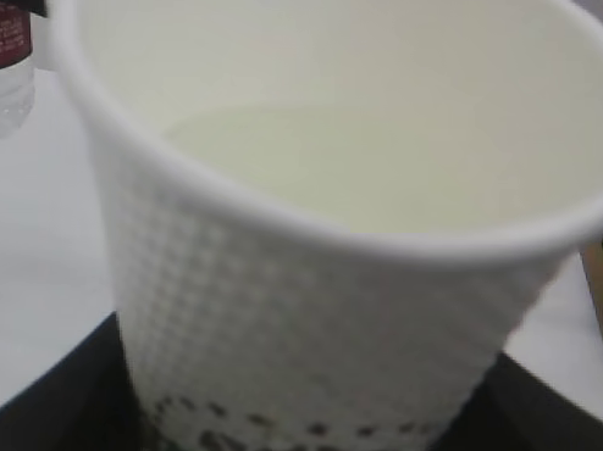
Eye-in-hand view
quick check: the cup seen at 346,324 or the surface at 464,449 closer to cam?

the cup seen at 346,324

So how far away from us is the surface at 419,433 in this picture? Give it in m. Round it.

0.09 m

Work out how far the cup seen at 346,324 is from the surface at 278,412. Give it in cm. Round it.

2 cm

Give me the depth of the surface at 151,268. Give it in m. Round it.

0.07 m

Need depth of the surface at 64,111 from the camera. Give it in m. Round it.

0.56 m

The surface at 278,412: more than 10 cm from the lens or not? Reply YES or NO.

NO

